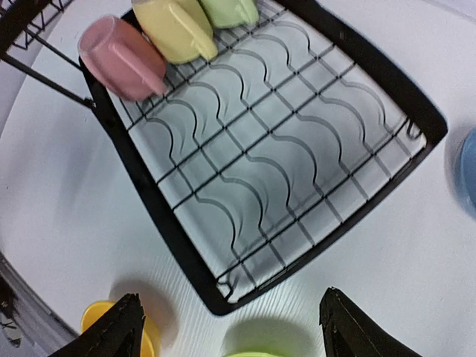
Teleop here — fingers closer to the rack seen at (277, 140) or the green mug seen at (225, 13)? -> The rack
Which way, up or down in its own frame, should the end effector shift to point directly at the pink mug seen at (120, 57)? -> Up
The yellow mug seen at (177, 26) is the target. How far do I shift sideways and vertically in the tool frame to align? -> 0.059 m left / 0.132 m up
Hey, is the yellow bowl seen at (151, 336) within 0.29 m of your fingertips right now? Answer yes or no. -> Yes
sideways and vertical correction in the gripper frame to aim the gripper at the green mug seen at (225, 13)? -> 0.005 m left / 0.153 m up
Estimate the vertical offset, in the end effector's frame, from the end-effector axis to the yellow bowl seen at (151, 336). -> 0.172 m down
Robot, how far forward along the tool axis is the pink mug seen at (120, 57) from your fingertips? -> About 0.211 m
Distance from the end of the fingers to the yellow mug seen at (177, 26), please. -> About 0.281 m
